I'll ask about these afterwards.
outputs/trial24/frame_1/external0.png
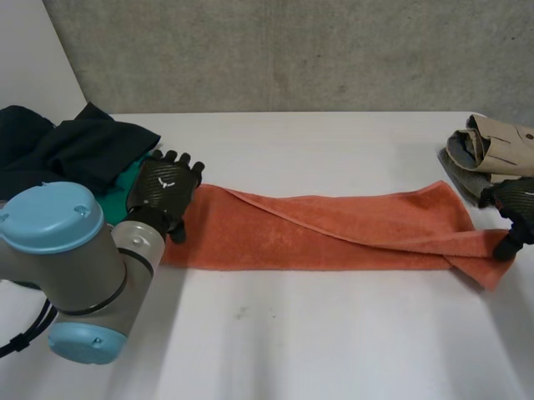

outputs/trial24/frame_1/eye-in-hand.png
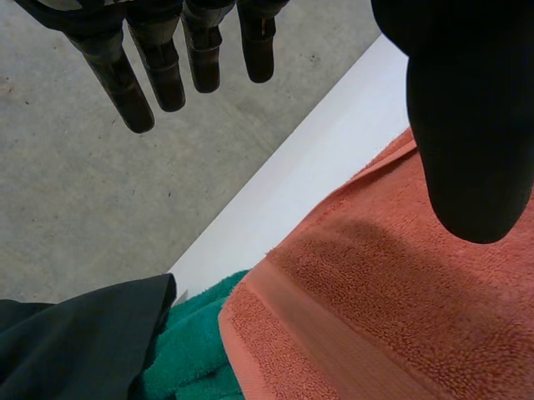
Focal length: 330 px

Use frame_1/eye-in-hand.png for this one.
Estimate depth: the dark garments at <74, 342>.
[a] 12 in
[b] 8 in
a
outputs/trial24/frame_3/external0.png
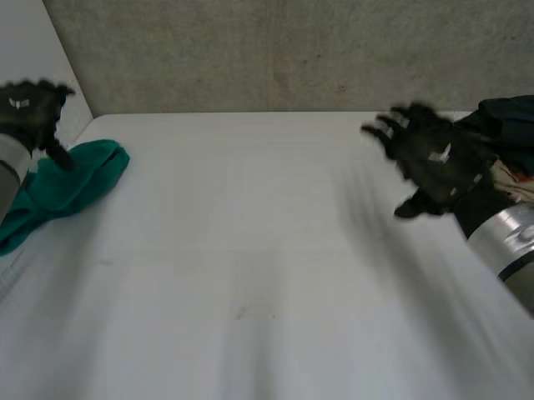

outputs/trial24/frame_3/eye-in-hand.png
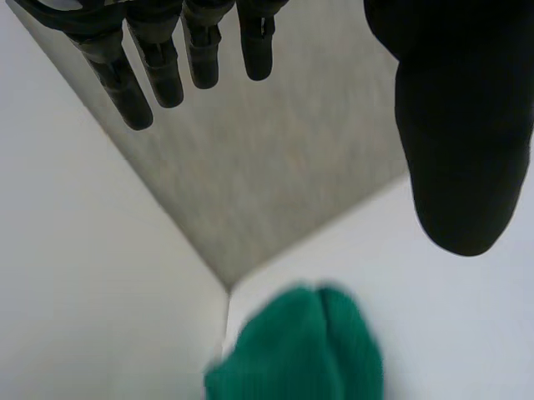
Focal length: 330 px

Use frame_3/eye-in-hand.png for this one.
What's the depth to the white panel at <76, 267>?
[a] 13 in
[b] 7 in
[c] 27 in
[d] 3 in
a
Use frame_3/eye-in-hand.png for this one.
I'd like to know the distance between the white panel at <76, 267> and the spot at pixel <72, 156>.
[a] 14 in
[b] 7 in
b
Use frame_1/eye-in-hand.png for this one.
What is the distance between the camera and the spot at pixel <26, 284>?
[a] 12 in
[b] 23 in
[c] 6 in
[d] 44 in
b
